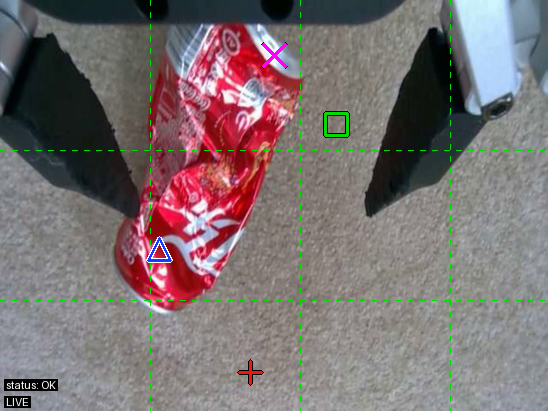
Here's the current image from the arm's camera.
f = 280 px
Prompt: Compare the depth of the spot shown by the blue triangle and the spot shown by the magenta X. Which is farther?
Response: The spot shown by the blue triangle, it's more distant.

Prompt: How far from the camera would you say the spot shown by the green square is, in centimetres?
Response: Roughly 18.8 cm from the viewpoint.

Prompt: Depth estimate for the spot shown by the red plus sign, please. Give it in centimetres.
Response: Maybe 23.9 cm.

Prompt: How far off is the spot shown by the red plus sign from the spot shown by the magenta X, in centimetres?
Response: Just about 19.4 cm.

